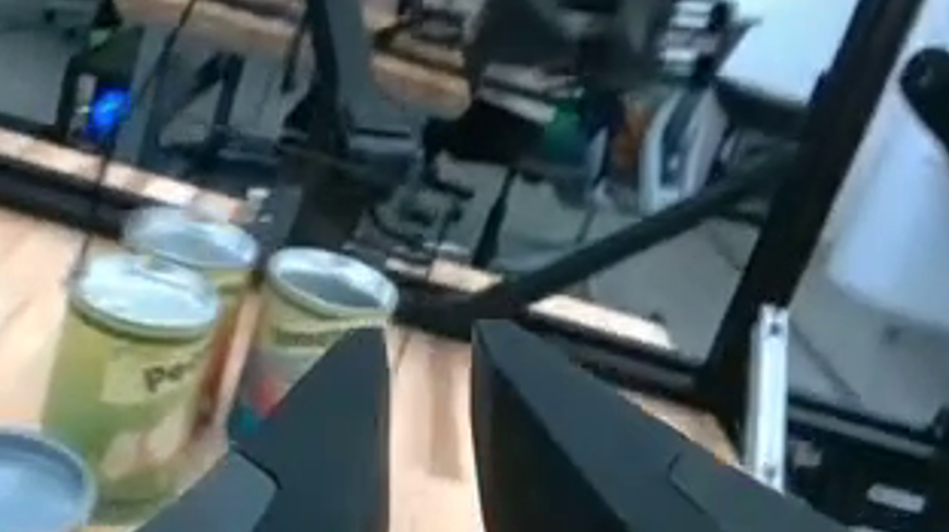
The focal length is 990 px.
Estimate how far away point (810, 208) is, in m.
0.79
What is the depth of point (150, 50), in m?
2.06
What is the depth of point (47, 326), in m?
0.66
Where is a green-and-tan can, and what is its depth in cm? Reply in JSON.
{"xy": [132, 348], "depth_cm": 40.0}
